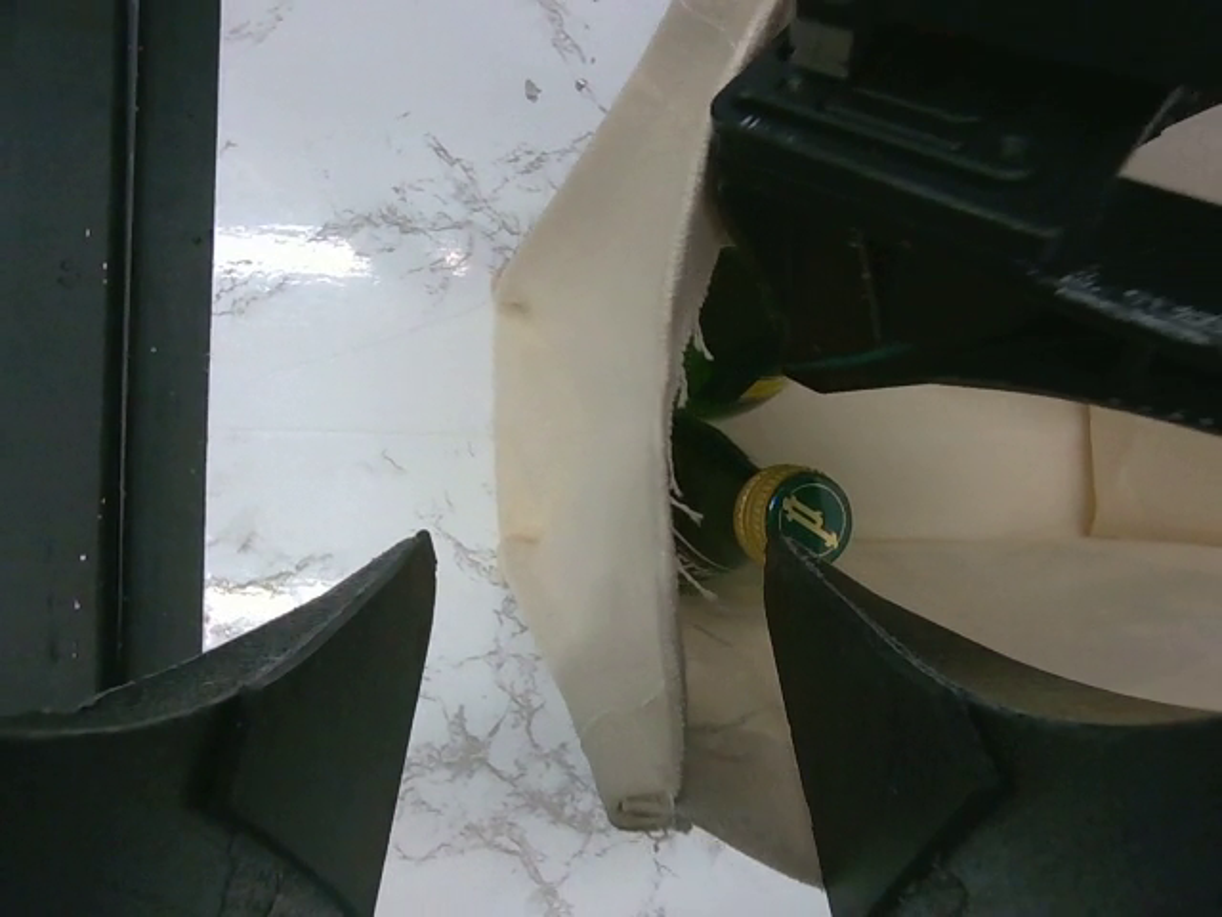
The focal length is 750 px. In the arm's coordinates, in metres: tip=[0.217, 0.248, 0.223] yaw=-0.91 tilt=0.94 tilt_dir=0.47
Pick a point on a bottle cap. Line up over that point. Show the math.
Bottle cap: at (806, 512)
Going straight down, the gripper lands at: (487, 524)
Error right in the picture: about 0.058 m
Error up in the picture: about 0.009 m
Picture right, in the arm's axes = (cos(yaw), sin(yaw)) = (cos(-0.91), sin(-0.91)) = (0.614, -0.790)
Picture up, in the arm's axes = (-sin(yaw), cos(yaw)) = (0.790, 0.614)
Move = error right * picture right + error up * picture up = 0.058 * (0.614, -0.790) + 0.009 * (0.790, 0.614) = (0.043, -0.040) m
Target = tip + move = (0.217, 0.248) + (0.043, -0.040) = (0.260, 0.208) m
Distance to move = sqrt(0.043^2 + (-0.040)^2) = 0.059 m
Lined up to begin with (within 0.02 m)? 0.059 >= 0.02, so no
